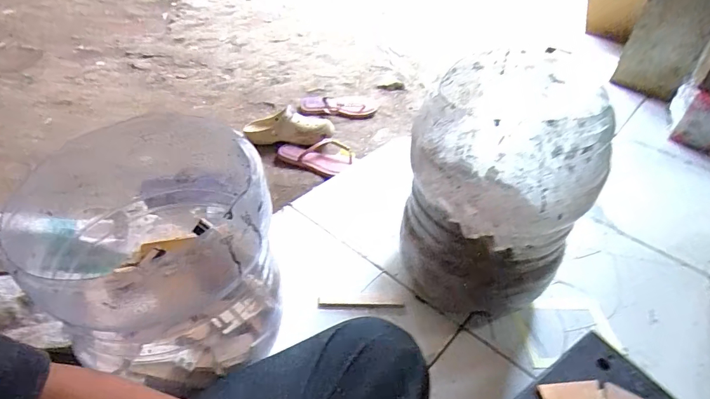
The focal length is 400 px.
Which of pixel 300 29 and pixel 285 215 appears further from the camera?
pixel 300 29

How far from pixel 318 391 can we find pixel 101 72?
144.9 centimetres

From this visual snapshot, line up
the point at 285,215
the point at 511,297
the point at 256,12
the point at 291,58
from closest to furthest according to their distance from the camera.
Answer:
the point at 511,297 → the point at 285,215 → the point at 291,58 → the point at 256,12

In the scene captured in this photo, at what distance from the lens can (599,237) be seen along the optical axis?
756 mm

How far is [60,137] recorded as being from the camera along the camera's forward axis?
1.169m

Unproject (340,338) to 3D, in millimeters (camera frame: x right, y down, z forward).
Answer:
(-16, 152, 440)

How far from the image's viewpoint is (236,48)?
154.8cm

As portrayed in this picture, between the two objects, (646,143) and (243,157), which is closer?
(243,157)

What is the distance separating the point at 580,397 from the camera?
40.1 centimetres

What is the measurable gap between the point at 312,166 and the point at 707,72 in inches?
37.61

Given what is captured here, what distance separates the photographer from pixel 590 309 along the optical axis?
2.117 feet

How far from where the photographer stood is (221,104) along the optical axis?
1263 mm

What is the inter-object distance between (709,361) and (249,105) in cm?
117.6

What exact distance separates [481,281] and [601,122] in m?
0.241

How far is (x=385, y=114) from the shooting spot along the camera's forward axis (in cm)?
120.2

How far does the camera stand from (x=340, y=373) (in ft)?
1.357

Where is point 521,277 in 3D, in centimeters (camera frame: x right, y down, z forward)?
(21.8, 10.2, 52.9)

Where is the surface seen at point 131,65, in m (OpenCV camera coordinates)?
(-0.819, -0.491, 1.486)

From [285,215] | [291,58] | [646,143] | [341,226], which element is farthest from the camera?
[291,58]

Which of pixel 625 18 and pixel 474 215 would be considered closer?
pixel 474 215

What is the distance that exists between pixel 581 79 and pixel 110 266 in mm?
1461

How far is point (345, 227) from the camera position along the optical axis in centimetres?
91.3

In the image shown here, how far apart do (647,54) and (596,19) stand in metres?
0.397
